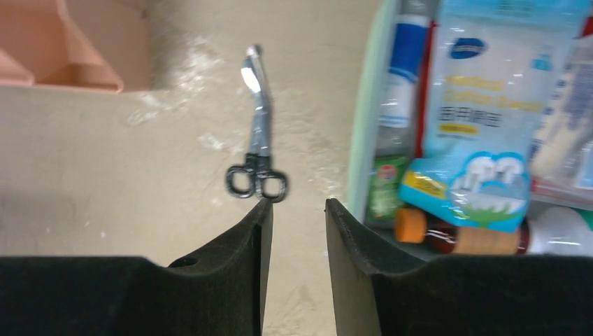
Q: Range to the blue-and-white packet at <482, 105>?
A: 21 cm
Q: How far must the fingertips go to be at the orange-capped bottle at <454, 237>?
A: 16 cm
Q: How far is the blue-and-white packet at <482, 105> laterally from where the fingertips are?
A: 13 cm right
